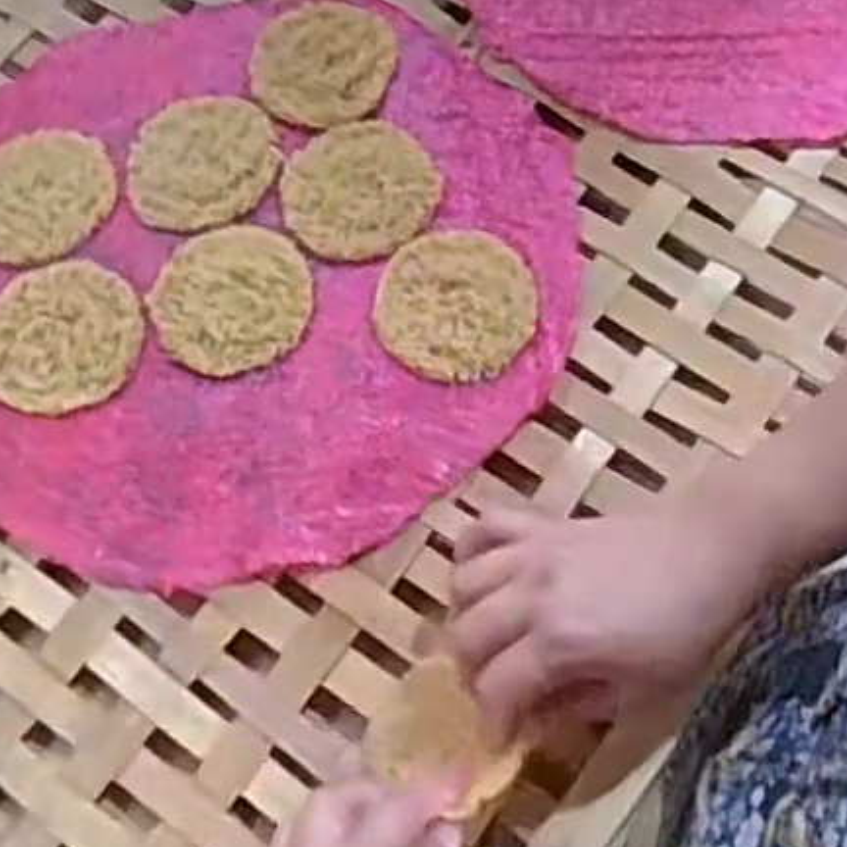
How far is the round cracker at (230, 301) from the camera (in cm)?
62.4
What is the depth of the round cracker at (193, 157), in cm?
65.7
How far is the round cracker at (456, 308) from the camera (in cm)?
62.0
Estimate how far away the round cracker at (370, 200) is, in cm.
64.7
